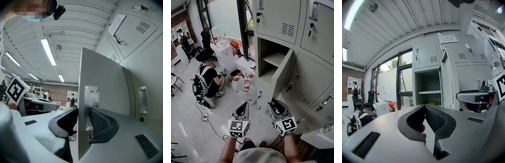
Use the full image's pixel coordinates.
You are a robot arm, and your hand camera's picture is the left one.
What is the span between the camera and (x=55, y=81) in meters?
4.548

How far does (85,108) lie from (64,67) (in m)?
2.906

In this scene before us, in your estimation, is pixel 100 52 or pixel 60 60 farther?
pixel 60 60

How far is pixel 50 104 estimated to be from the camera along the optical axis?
0.144 m

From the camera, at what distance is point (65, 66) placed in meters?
2.611

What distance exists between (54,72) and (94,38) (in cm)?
308.7

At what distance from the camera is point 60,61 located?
7.291 feet

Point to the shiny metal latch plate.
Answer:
(91, 95)

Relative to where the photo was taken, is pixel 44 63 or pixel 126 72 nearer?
pixel 126 72

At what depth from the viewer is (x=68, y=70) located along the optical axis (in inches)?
117.39

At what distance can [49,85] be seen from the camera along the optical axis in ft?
14.954

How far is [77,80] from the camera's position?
439.0 cm

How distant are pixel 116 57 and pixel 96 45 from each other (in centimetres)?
155.1

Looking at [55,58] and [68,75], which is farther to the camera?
[68,75]

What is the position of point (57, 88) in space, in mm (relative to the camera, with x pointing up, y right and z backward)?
(-645, -2432, -4594)

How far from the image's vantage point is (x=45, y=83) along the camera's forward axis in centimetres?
449.4

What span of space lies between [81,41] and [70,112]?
1.862 meters

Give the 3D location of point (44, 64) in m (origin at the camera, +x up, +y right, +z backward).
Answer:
(0.970, -2.101, -2.304)
